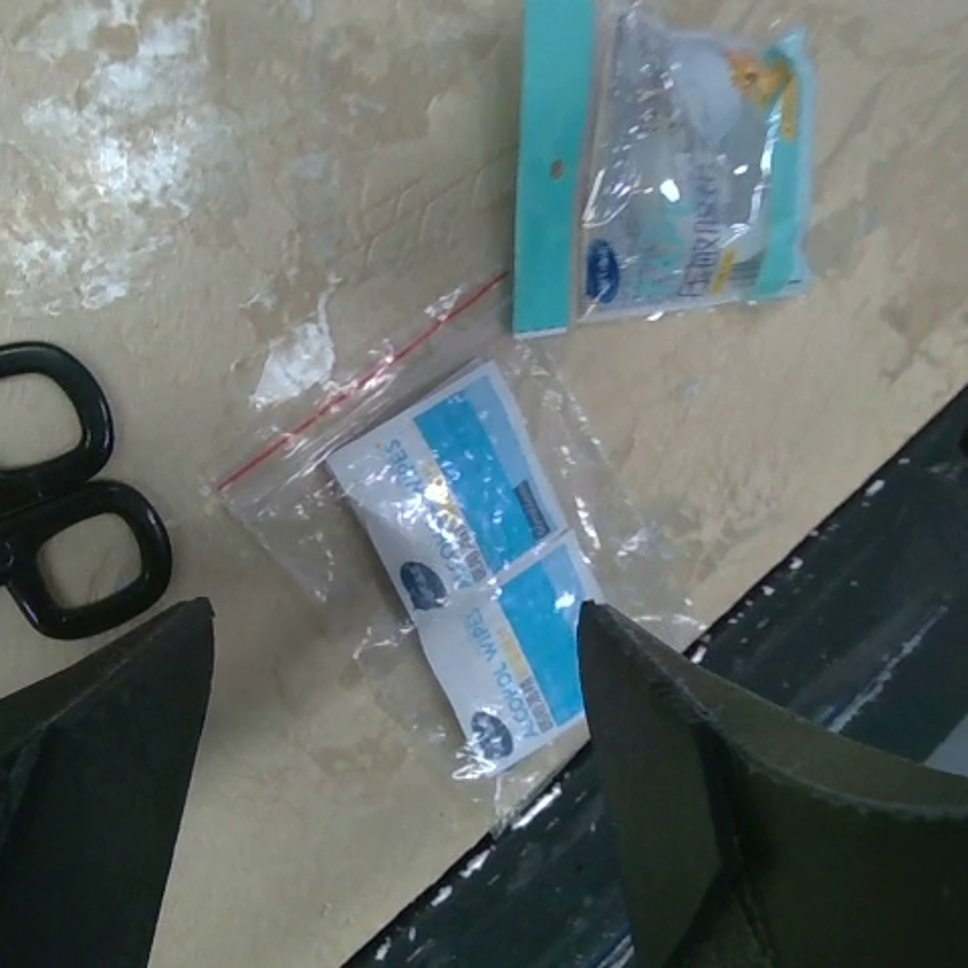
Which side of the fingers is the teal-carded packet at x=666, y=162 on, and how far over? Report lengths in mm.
right by 68 millimetres
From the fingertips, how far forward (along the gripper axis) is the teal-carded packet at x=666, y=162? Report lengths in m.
approximately 0.115 metres
